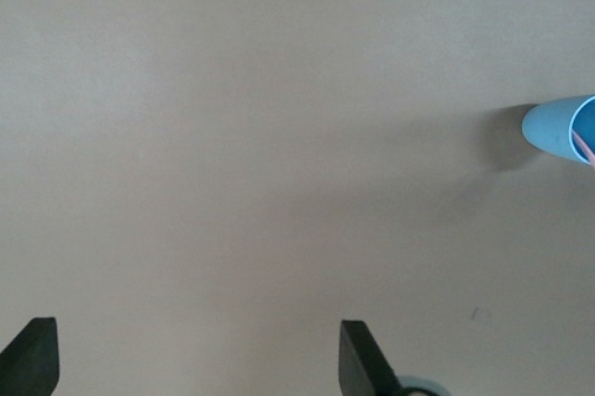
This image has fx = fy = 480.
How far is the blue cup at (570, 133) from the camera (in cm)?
53.5
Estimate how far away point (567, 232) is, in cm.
62.0
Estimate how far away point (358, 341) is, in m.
0.134
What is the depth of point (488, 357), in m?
0.645
